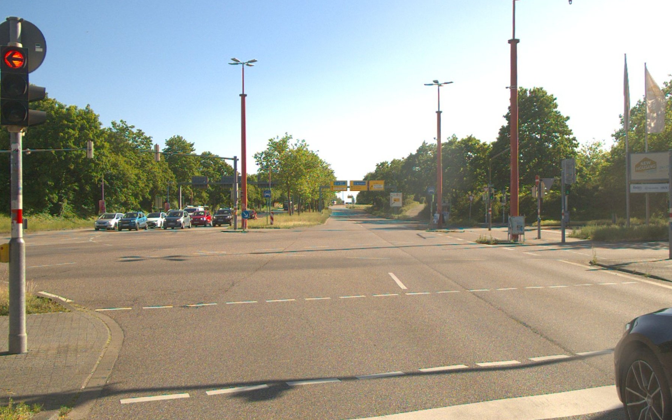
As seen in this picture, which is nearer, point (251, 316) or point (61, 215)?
point (251, 316)

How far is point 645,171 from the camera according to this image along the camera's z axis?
34798 millimetres

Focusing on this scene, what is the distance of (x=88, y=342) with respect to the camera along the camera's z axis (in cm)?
728

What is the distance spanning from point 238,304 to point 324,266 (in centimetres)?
687

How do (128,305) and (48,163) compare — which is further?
(48,163)

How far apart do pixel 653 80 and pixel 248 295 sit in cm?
3479

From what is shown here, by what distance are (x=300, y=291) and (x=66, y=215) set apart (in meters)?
63.9

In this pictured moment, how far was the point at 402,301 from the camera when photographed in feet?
35.4

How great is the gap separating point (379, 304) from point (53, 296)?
5838 millimetres

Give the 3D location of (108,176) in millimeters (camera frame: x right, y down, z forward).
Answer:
(-27990, -3933, 74690)

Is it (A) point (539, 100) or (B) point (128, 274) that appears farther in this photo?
(A) point (539, 100)

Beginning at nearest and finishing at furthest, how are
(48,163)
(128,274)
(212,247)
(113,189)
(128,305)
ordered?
(128,305)
(128,274)
(212,247)
(48,163)
(113,189)

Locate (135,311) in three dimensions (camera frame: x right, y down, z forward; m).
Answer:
(-3.14, 1.53, 9.54)

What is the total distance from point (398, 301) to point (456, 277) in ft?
13.6

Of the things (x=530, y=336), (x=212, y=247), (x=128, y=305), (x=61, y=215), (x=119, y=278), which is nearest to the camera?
(x=530, y=336)

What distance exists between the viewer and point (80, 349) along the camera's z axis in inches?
269

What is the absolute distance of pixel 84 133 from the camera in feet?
210

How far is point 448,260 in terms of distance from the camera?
1911 cm

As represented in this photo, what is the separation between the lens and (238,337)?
24.8 feet

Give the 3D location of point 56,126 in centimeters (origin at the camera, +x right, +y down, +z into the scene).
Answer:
(-2907, -825, 6303)

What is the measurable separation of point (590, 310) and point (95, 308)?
8022 mm

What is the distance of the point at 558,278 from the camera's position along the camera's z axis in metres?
14.3

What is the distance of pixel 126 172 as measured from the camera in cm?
7662
